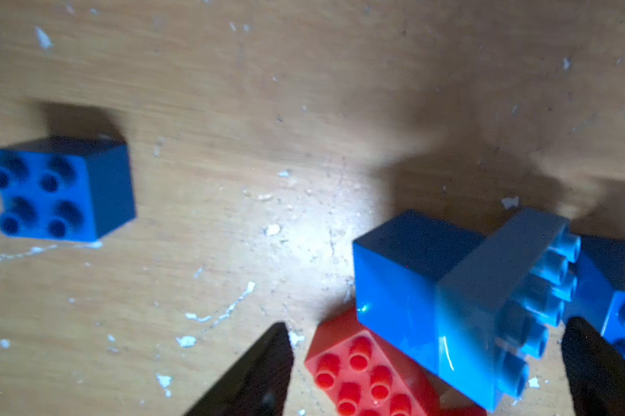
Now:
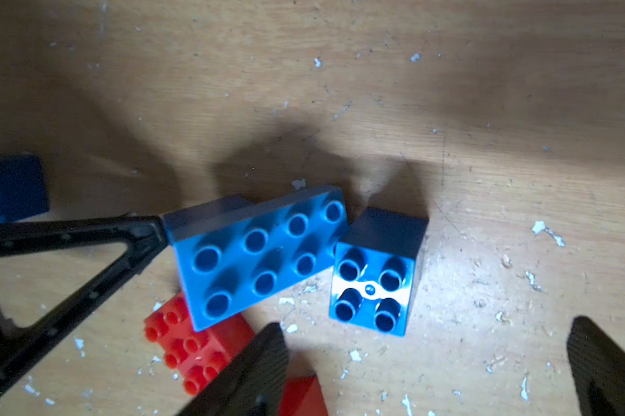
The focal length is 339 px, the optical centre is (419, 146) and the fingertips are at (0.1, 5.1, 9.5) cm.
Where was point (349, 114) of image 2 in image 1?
[590, 128]
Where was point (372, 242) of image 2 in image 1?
out of view
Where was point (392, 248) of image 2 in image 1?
out of view
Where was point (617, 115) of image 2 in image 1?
out of view
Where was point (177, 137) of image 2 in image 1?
[355, 135]
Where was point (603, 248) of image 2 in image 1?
out of view
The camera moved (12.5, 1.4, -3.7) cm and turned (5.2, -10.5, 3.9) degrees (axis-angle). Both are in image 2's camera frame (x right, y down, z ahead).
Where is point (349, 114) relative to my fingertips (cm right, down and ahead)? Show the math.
In image 1: (590, 128)
Lens distortion: small
With the camera's turn undone = (590, 128) rotated by (-5.2, 10.5, -3.9) degrees = (676, 143)
Disparity in x = 676 - 349 = 327 px
Pixels from centre = 676 - 419 = 257 px
Depth = (focal length * move right - pixels from centre * move ahead) / disparity = (339 * 12.5 - 257 * (-3.7)) / 327 = (4237.5 - (-950.9)) / 327 = 5188.4 / 327 = 15.9 cm
Right of the camera = (x - centre x) * depth / focal length = (349 - 419) * 15.9 / 339 = -3.3 cm
Down from the camera = (y - centre y) * depth / focal length = (114 - 146) * 15.9 / 339 = -1.5 cm
From the fingertips = (right, down, depth) - fingertips = (-3.3, -1.5, 15.9) - (0.1, 5.1, 9.5) = (-3.4, -6.6, 6.4) cm
Would the fingertips close on that exact spot? no
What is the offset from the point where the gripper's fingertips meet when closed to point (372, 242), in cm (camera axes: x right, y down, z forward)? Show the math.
In image 1: out of view, so can't triangulate
Depth ≈ 13.2 cm
Right of the camera ≈ -1.8 cm
Down from the camera ≈ 3.5 cm
From the fingertips = (right, down, depth) - fingertips = (-1.8, 3.5, 13.2) - (0.1, 5.1, 9.5) = (-1.9, -1.6, 3.7) cm
Would the fingertips close on that exact spot? no
